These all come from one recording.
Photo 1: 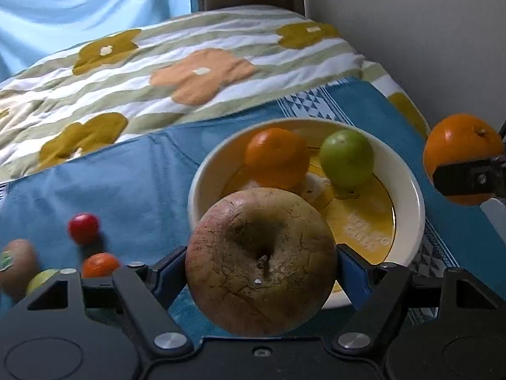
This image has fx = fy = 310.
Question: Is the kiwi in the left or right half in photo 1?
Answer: left

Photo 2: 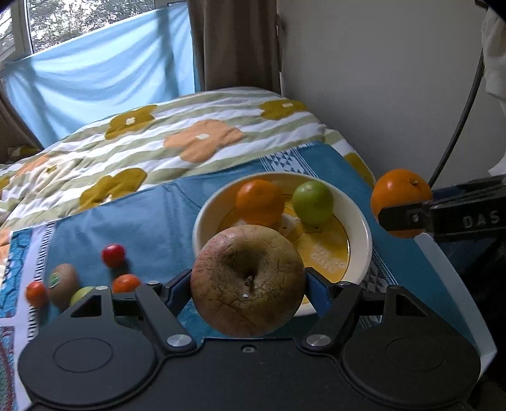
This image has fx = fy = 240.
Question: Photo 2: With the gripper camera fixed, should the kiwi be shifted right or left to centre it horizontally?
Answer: right

